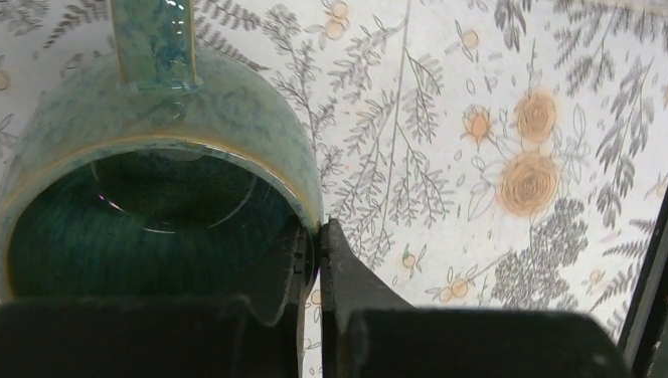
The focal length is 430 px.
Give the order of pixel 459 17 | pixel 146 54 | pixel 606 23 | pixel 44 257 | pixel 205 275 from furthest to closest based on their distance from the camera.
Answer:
pixel 606 23, pixel 459 17, pixel 205 275, pixel 44 257, pixel 146 54

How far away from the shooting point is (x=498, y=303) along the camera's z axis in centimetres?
29.1

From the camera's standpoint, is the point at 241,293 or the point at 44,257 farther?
the point at 44,257

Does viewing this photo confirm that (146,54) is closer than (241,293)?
No

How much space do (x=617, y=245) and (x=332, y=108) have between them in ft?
0.732

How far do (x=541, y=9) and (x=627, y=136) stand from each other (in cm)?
10.4

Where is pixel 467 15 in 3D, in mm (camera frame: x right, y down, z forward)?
(73, -95, 234)

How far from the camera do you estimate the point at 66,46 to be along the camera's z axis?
0.633 feet

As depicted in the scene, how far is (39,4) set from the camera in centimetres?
18.6

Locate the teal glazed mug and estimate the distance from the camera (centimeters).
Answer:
(162, 119), 10.6 centimeters

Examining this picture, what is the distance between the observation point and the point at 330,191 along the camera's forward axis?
24.2 cm

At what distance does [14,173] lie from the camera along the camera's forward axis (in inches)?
4.19

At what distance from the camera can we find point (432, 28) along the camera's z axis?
23.1 centimetres

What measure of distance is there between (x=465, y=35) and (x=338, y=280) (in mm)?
194

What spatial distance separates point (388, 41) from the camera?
0.228 m

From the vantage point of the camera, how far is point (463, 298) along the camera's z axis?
0.283 metres

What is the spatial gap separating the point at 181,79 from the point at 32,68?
130mm

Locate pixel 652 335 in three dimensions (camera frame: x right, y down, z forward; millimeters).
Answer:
(238, 110, 334)
